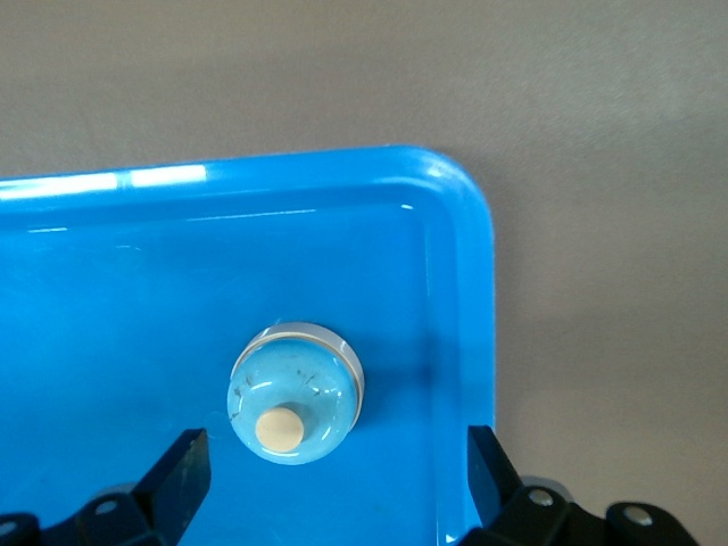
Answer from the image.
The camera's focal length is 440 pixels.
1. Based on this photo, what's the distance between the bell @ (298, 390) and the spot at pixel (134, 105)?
15 cm
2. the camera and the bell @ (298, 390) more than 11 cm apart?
yes
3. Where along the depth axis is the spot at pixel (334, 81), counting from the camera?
19 cm
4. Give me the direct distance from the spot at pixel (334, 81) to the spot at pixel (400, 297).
10 cm
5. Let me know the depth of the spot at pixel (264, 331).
21 cm
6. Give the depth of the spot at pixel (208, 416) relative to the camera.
23 cm
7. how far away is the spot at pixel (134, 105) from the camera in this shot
20 cm
